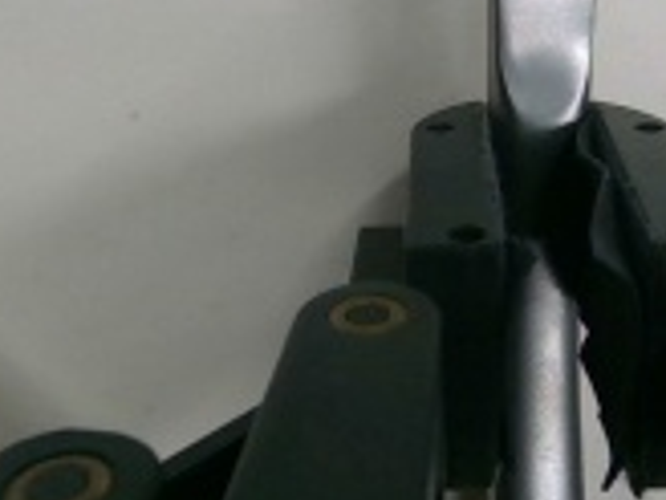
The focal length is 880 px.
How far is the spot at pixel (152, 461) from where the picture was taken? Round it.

7 cm.

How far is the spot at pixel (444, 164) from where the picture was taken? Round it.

9 cm.

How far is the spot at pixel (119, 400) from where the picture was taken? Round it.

11 cm.

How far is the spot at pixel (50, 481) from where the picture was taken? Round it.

6 cm.

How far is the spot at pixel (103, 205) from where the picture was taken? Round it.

10 cm.

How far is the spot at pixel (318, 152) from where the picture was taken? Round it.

11 cm.

